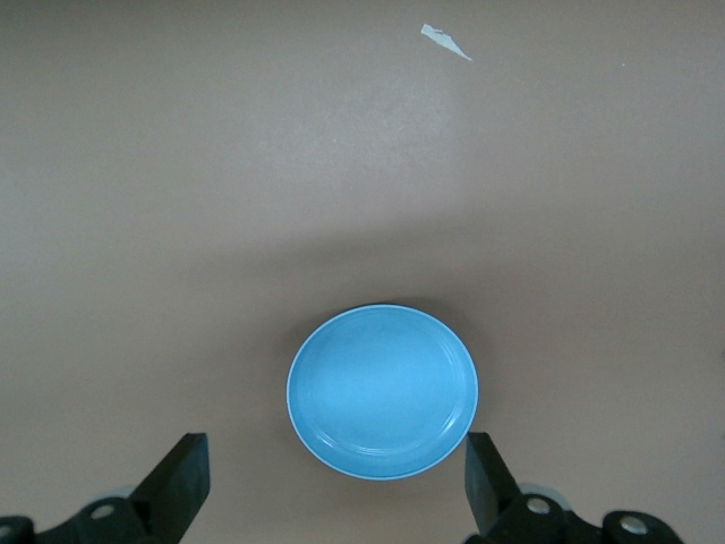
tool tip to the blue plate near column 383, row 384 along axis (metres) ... 0.305
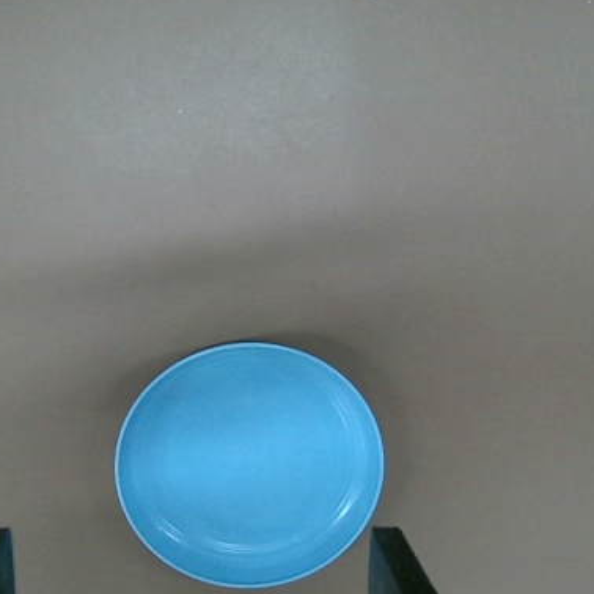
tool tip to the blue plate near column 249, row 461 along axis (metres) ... 0.300
